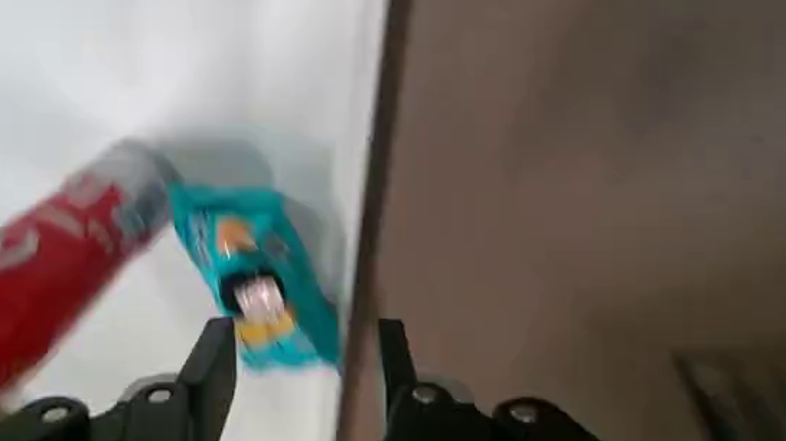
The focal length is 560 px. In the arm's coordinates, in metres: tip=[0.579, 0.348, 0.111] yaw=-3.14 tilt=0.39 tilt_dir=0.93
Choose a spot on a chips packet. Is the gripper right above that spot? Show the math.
Chips packet: pixel (253, 277)
Spot straight below the gripper: (376, 173)
Gap right in the image ≈ -0.047 m
Gap up in the image ≈ -0.039 m
Image right, in the arm's axes = (cos(yaw), sin(yaw)) = (cos(-3.14), sin(-3.14)) = (-1.000, -0.002)
Image up, in the arm's axes = (-sin(yaw), cos(yaw)) = (0.002, -1.000)
Move = gap right × image right + gap up × image up = -0.047 × (-1.000, -0.002) + (-0.039) × (0.002, -1.000) = (0.047, 0.039) m
Target = tip + move = (0.579, 0.348) + (0.047, 0.039) = (0.626, 0.387) m
Distance to move = √(0.047² + 0.039²) = 0.061 m
Lined up (within 0.02 m)? 0.061 ≥ 0.02, so no
